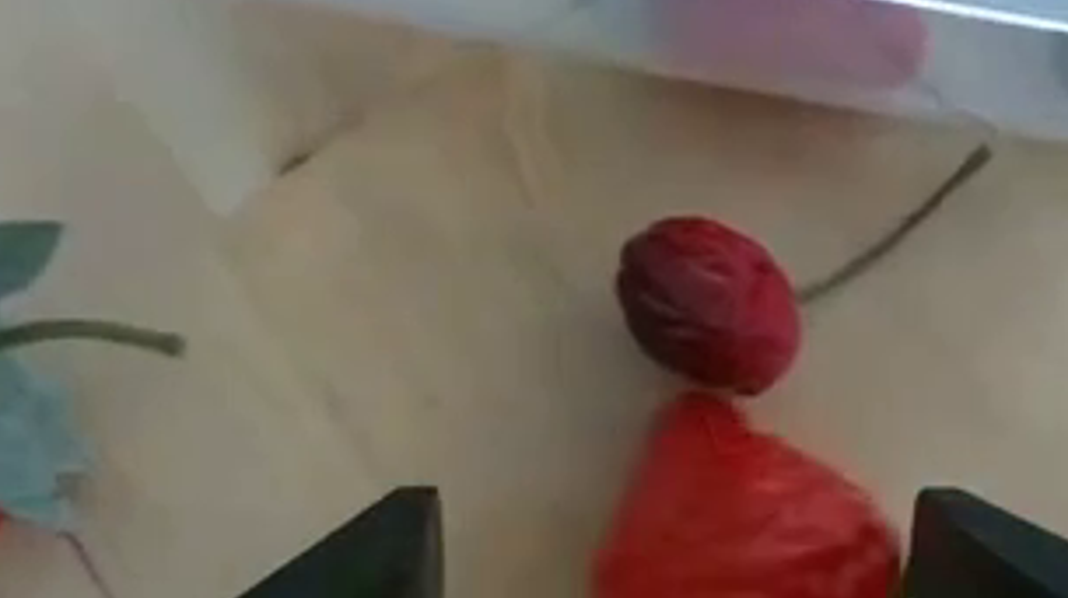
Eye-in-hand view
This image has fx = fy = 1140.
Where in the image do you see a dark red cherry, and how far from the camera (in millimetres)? 709,302, 123 mm
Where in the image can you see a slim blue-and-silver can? I'd need a view that shows the slim blue-and-silver can, and this one doesn't.
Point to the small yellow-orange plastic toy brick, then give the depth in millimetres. I can't find the small yellow-orange plastic toy brick in this picture.
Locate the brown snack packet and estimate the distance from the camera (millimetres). No brown snack packet in view, so I can't say.
